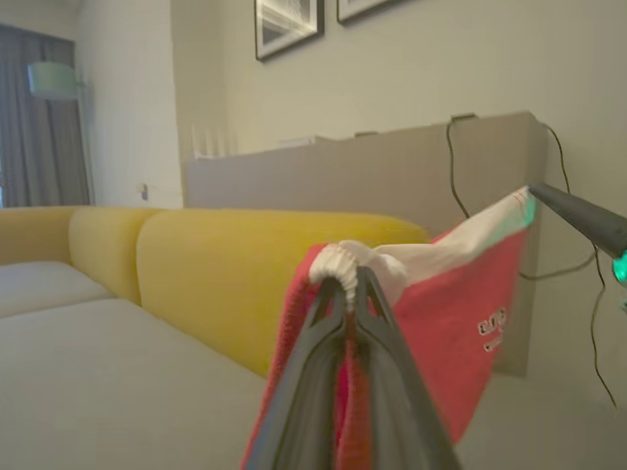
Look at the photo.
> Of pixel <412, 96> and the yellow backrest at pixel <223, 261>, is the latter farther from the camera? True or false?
False.
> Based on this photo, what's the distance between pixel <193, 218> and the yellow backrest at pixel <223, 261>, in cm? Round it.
29 cm.
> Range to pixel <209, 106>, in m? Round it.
1.70 m.
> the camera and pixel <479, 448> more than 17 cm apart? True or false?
True.
